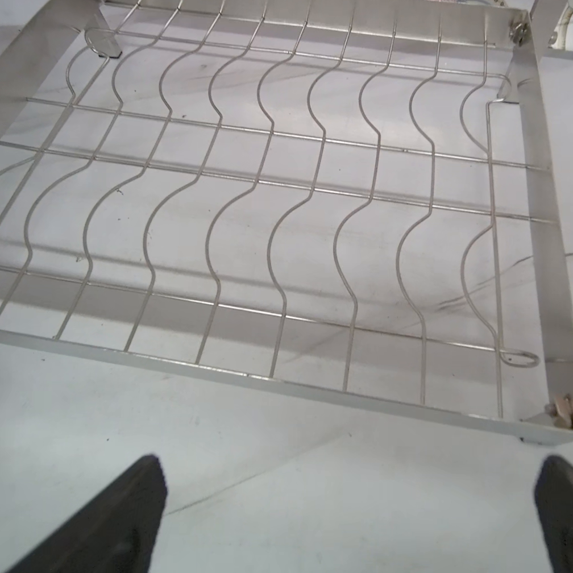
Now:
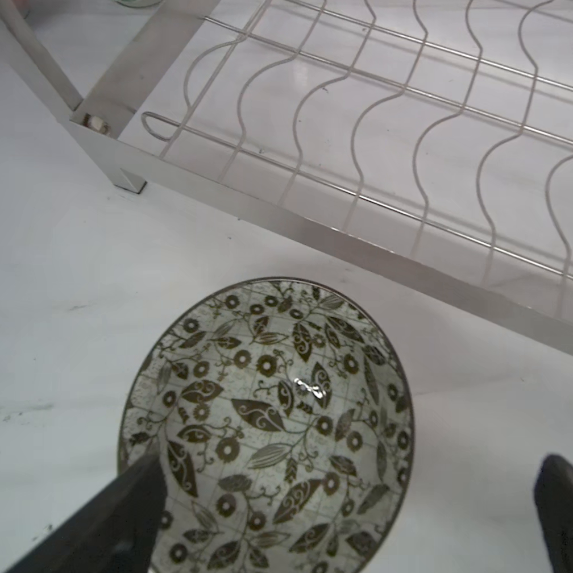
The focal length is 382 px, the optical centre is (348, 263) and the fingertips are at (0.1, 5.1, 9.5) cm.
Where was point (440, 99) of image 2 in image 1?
[234, 177]
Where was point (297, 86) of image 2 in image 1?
[91, 192]
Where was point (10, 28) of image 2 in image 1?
out of view
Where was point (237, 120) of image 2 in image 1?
[24, 242]
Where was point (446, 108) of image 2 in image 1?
[240, 186]
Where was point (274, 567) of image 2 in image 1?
out of view
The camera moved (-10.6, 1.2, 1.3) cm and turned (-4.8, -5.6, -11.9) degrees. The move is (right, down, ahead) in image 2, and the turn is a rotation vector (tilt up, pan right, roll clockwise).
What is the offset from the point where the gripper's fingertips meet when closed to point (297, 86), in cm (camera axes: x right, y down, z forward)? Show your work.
In image 1: (91, 192)
Lens distortion: small
With the camera's turn undone = (91, 192) rotated by (4.8, 5.6, 11.9) degrees = (159, 117)
Shift in x = 159 - 297 = -138 px
Pixels from centre = 159 - 348 = -189 px
Depth = (focal length * move right - pixels from centre * move ahead) / shift = (382 * (-10.6) - (-189) * 1.3) / (-138) = (-4049.2 - (-245.7)) / (-138) = -3803.5 / (-138) = 27.6 cm
Right of the camera ~ -3.6 cm
Down from the camera ~ -11.9 cm
From the fingertips = (right, down, depth) - fingertips = (-3.6, -11.9, 27.6) - (0.1, 5.1, 9.5) = (-3.7, -17.0, 18.1) cm
Between the fingers? no
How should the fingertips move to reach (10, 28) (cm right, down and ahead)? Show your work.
In image 1: out of view, so can't triangulate
Depth ~ 15.8 cm
Right of the camera ~ -14.0 cm
Down from the camera ~ -9.1 cm
From the fingertips = (right, down, depth) - fingertips = (-14.0, -9.1, 15.8) - (0.1, 5.1, 9.5) = (-14.1, -14.2, 6.3) cm
Between the fingers? no
